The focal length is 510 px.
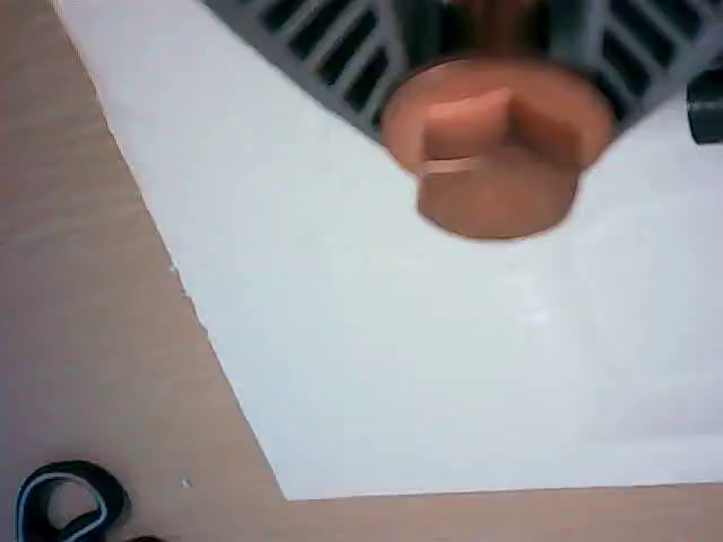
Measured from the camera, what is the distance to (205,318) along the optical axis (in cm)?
18.8

